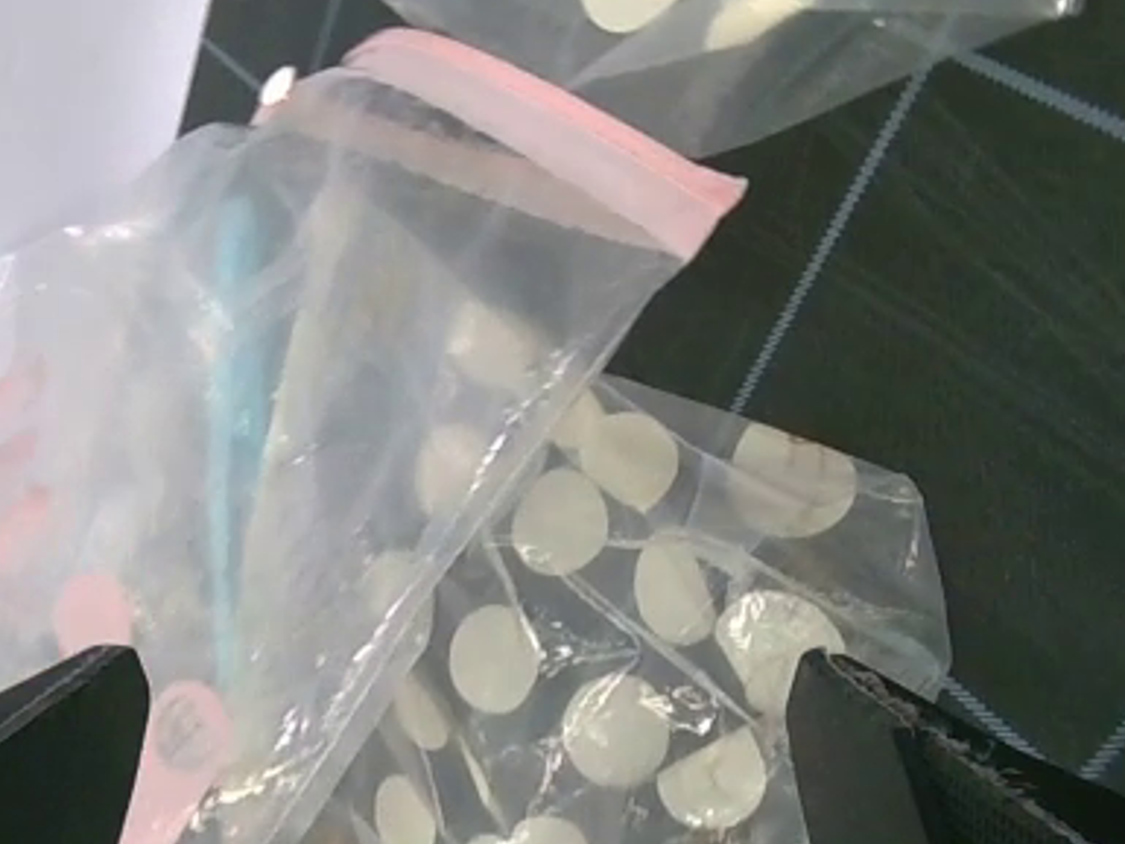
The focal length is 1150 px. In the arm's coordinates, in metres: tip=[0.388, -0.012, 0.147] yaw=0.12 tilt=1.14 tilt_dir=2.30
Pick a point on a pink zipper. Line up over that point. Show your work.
Pink zipper: pixel (632, 173)
Where the gripper would land: (958, 629)
Error right in the picture ≈ -0.036 m
Error up in the picture ≈ 0.088 m
Picture right, in the arm's axes = (cos(yaw), sin(yaw)) = (cos(0.12), sin(0.12)) = (0.993, 0.120)
Picture up, in the arm's axes = (-sin(yaw), cos(yaw)) = (-0.120, 0.993)
Move = error right × picture right + error up × picture up = -0.036 × (0.993, 0.120) + 0.088 × (-0.120, 0.993) = (-0.046, 0.083) m
Target = tip + move = (0.388, -0.012) + (-0.046, 0.083) = (0.342, 0.071) m
Distance to move = √((-0.046)² + 0.083²) = 0.095 m
Lined up before the move (within 0.02 m)? 0.095 ≥ 0.02, so no
